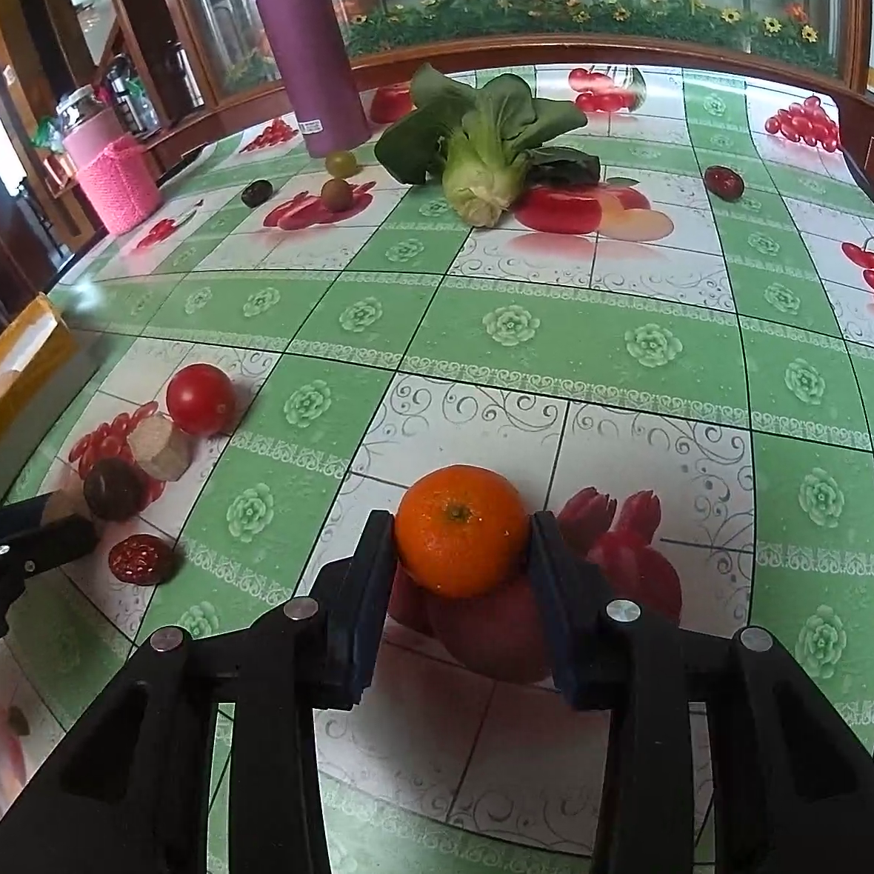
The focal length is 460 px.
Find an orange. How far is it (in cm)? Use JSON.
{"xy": [462, 530], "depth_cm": 10.4}
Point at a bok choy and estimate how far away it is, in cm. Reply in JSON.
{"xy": [483, 141], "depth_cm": 22.0}
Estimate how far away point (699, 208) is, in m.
0.222
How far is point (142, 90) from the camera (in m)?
1.053
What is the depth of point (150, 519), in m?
0.153
